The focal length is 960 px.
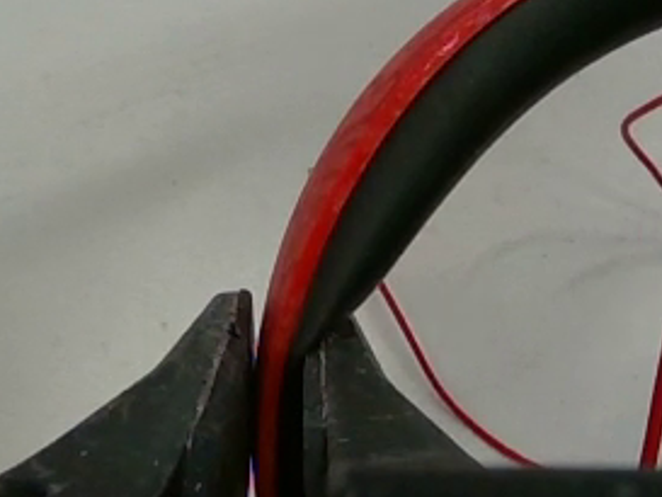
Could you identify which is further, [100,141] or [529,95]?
[100,141]

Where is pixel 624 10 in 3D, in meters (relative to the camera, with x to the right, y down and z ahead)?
(0.037, -0.030, 0.121)

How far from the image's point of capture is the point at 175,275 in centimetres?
37.5

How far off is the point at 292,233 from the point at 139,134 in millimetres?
277

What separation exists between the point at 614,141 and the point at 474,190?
0.07 metres

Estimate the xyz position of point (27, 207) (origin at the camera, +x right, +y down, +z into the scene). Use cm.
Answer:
(-11.9, -1.6, 37.2)

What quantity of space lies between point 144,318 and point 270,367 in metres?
0.26

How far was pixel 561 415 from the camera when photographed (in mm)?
386

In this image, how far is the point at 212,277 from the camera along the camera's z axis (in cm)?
37.7

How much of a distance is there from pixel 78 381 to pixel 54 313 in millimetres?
28

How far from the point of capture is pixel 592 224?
0.41m

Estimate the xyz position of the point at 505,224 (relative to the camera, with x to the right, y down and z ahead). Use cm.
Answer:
(7.4, -1.1, 40.8)

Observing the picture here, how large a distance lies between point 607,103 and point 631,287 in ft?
0.29

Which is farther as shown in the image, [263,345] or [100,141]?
[100,141]

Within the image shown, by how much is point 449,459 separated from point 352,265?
42 millimetres

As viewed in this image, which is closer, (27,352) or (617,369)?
(27,352)

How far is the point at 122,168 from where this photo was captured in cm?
38.4

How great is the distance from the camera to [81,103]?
39.0cm

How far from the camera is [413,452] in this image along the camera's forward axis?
84 millimetres

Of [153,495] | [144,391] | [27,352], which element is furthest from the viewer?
[27,352]

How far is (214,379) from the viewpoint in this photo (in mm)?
105

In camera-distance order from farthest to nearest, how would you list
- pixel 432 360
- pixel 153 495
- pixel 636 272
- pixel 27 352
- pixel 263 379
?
pixel 636 272 → pixel 432 360 → pixel 27 352 → pixel 263 379 → pixel 153 495

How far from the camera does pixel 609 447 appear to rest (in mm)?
386
